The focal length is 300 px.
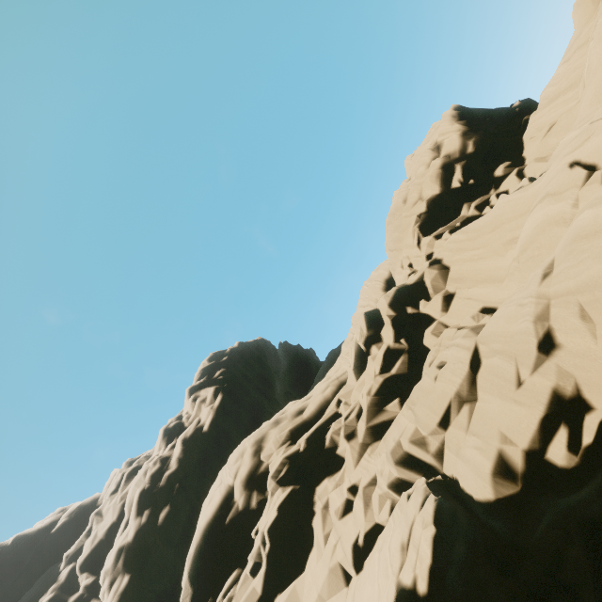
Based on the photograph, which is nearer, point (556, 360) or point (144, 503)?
point (556, 360)

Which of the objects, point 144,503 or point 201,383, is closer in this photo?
point 144,503

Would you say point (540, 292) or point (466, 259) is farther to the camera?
point (466, 259)

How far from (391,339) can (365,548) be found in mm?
9784

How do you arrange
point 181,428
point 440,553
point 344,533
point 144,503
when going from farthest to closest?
point 181,428, point 144,503, point 344,533, point 440,553

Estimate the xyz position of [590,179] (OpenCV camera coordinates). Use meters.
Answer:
(8.26, -3.48, 8.59)

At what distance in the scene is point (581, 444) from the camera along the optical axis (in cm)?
712

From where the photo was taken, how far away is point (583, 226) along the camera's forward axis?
25.3 feet

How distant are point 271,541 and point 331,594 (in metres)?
4.96

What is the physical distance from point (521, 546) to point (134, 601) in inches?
1632

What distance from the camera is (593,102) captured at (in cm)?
1321

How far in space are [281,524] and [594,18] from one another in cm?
3146

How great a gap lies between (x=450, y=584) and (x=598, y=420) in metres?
5.21

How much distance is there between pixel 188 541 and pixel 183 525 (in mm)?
1823

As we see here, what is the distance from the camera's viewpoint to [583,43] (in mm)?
15680

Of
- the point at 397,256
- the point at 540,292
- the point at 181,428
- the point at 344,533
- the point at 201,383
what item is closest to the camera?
the point at 540,292

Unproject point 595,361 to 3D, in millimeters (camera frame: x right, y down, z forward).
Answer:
(6862, 1412, 7004)

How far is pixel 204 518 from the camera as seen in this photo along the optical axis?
21.7 metres

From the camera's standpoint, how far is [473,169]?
20094mm

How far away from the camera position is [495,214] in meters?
13.6

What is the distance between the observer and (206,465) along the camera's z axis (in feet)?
123

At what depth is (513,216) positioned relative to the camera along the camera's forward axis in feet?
41.3

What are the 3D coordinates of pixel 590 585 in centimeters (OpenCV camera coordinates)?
(797, 784, 830)
